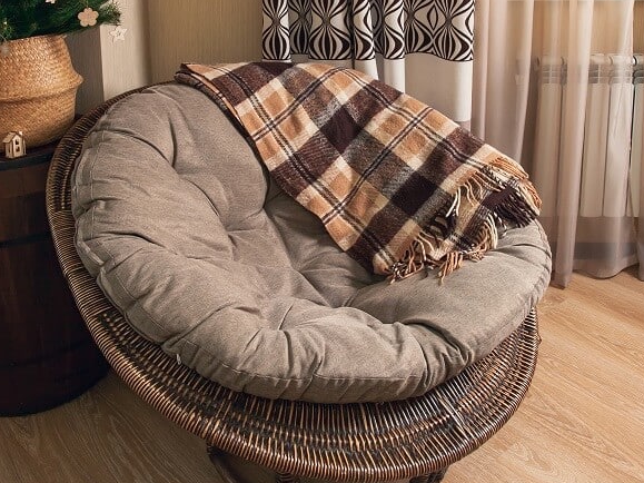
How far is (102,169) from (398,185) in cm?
61

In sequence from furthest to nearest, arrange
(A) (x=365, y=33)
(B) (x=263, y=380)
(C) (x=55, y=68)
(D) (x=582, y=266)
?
(D) (x=582, y=266) → (A) (x=365, y=33) → (C) (x=55, y=68) → (B) (x=263, y=380)

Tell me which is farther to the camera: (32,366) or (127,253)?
(32,366)

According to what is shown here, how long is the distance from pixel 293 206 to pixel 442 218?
0.33 meters

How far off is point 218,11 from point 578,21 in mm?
937

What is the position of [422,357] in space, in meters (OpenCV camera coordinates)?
(0.16, 0.19, 1.44)

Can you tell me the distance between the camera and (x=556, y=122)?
7.97 ft

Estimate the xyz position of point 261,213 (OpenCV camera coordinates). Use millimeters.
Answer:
(-131, -62, 1921)

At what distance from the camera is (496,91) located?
95.7 inches

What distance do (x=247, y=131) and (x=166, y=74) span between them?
0.56 m

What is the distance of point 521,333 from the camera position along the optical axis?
1.68m

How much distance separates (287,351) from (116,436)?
0.66m

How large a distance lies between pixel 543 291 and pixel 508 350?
150mm

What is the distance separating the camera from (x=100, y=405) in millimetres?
1980

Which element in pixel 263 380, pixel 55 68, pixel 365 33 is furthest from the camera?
pixel 365 33

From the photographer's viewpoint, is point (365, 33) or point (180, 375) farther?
point (365, 33)

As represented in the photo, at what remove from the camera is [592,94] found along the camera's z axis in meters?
2.40

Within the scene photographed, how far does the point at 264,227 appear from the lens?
1897 millimetres

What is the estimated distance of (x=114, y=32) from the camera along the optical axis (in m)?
1.86

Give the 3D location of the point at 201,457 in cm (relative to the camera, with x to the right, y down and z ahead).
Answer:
(-25, 44, 183)

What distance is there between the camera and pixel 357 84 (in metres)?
2.01

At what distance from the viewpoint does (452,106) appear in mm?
2244

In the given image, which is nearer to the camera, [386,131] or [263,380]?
[263,380]
